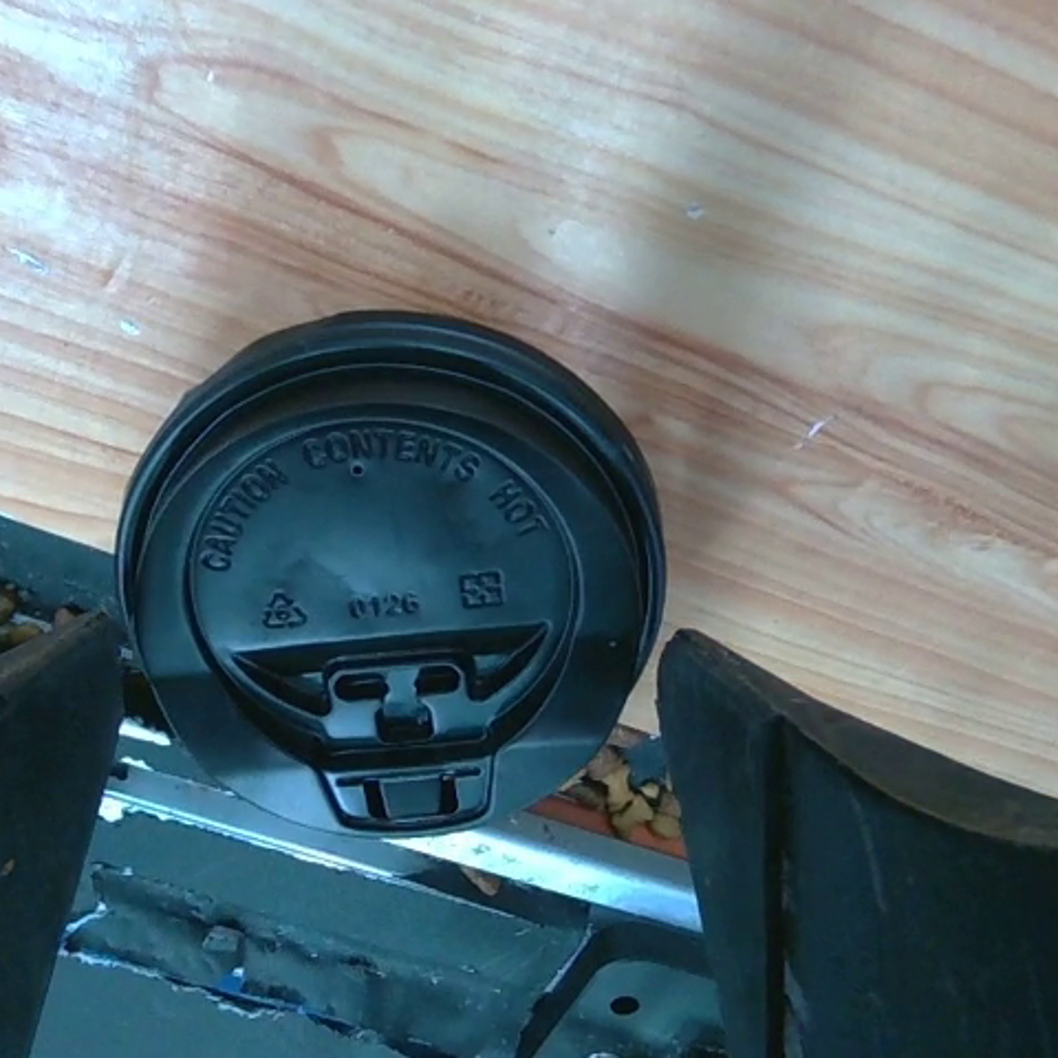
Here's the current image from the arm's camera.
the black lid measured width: 8.4 centimetres
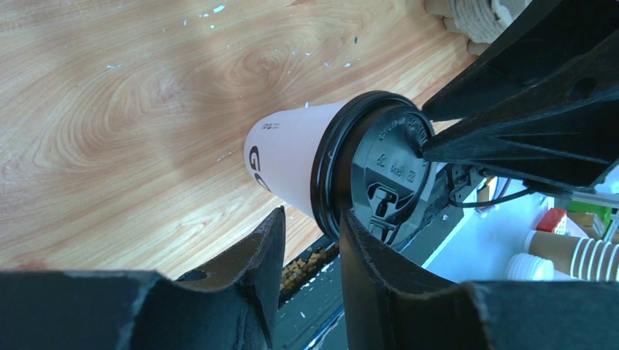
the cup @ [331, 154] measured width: 6.8 centimetres
